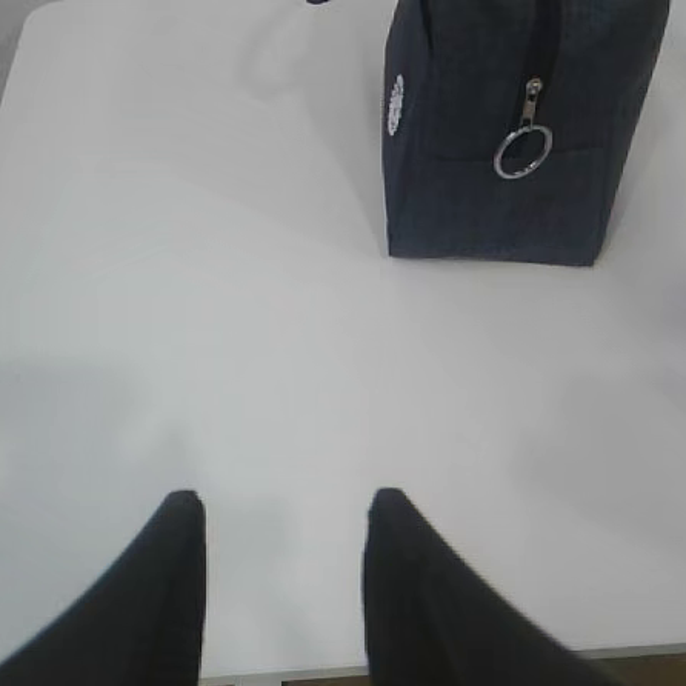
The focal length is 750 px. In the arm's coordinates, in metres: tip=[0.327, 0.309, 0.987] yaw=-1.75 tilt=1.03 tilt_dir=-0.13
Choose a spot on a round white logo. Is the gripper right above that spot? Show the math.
Round white logo: at (397, 96)
Going straight down, the gripper lands: below the image
Gap right in the image ~ 0.060 m
Gap up in the image ~ 0.344 m
Image right, in the arm's axes = (cos(yaw), sin(yaw)) = (cos(-1.75), sin(-1.75)) = (-0.178, -0.984)
Image up, in the arm's axes = (-sin(yaw), cos(yaw)) = (0.984, -0.178)
Move = gap right * image right + gap up * image up = 0.060 * (-0.178, -0.984) + 0.344 * (0.984, -0.178) = (0.328, -0.120) m
Target = tip + move = (0.327, 0.309) + (0.328, -0.120) = (0.655, 0.189) m
Length of the move = sqrt(0.328**2 + (-0.120)**2) = 0.349 m
Lined up (within 0.02 m)? 0.349 >= 0.02, so no
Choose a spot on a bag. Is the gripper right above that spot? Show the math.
Bag: at (517, 96)
Going straight down, the gripper lands: below the image
Gap right in the image ~ 0.107 m
Gap up in the image ~ 0.274 m
Image right, in the arm's axes = (cos(yaw), sin(yaw)) = (cos(-1.75), sin(-1.75)) = (-0.178, -0.984)
Image up, in the arm's axes = (-sin(yaw), cos(yaw)) = (0.984, -0.178)
Move = gap right * image right + gap up * image up = 0.107 * (-0.178, -0.984) + 0.274 * (0.984, -0.178) = (0.251, -0.154) m
Target = tip + move = (0.327, 0.309) + (0.251, -0.154) = (0.578, 0.155) m
Length of the move = sqrt(0.251**2 + (-0.154)**2) = 0.294 m
Lined up (within 0.02 m)? 0.294 >= 0.02, so no
